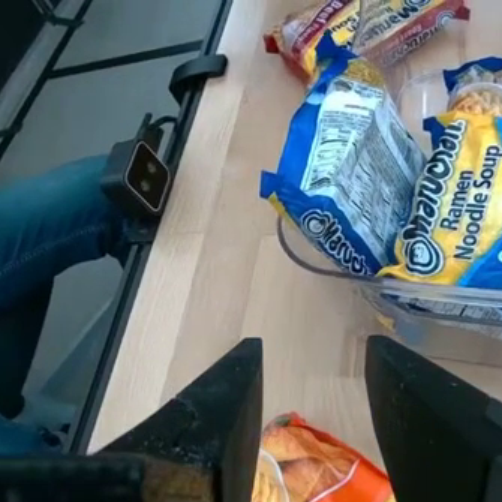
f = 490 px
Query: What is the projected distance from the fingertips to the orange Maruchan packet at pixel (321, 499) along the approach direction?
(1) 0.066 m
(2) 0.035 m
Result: 1
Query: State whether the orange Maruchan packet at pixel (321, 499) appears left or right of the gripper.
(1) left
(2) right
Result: 2
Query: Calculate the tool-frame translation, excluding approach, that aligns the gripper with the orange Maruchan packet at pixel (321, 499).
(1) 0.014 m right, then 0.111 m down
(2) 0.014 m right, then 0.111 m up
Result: 1
